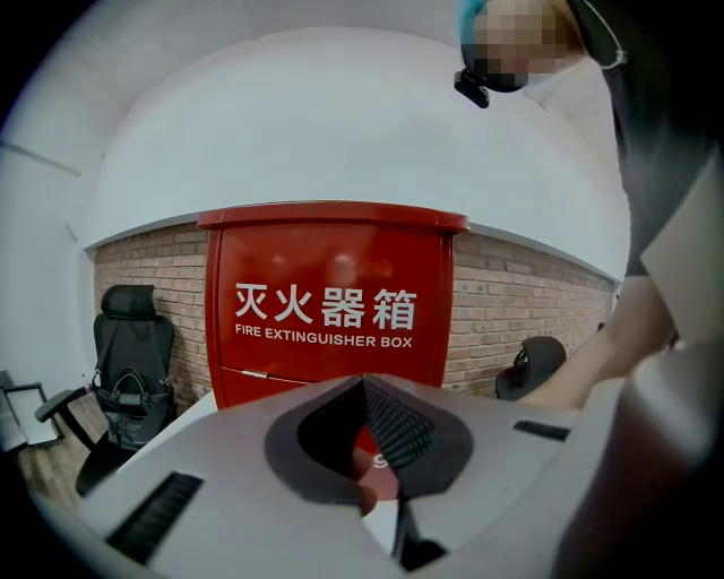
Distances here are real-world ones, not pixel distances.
Question: How far is point [456, 396] to point [266, 296]?
Answer: 20.5 cm

Question: When you look at this photo, can you tell me which of the two, point [252, 295] or point [456, 396], is positioned farther away from the camera that took it?
Answer: Point [252, 295]

Question: Tell me if point [266, 296] is beyond 8.4 cm from the camera.
Answer: Yes

Question: How far is point [431, 156] from me, looking through this camera?
Answer: 50.4 cm

Question: Looking at this photo, what's the depth of point [313, 227]?
Answer: 18.6 cm

Question: Tell me how far into the scene point [388, 163] sits, measured from the camera.
Answer: 49.4 cm

